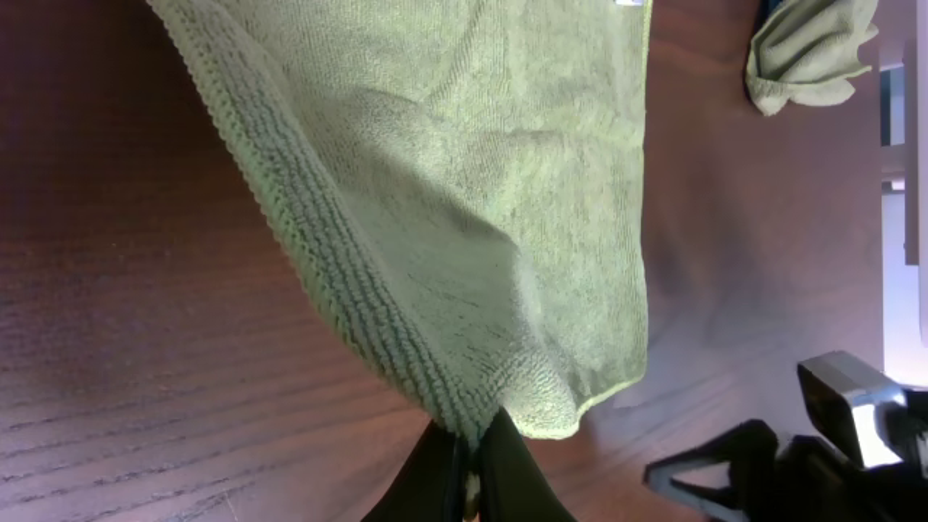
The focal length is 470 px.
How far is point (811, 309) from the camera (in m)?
0.565
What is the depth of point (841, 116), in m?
0.629
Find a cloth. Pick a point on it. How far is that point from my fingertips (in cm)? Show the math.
Where the fingertips would meet: at (463, 428), depth ~ 9.5 cm
Cloth: at (809, 38), depth ~ 42.1 cm
Forward = object depth - fingertip depth = 42.1 - 9.5 = 32.6 cm
Right of the fingertips ~ 30.9 cm
Down from the fingertips ~ -23.6 cm
Straight-line distance = sqrt(forward**2 + right**2 + down**2) = sqrt(32.6**2 + 30.9**2 + (-23.6)**2) = 50.7 cm
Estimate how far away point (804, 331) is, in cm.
55.2
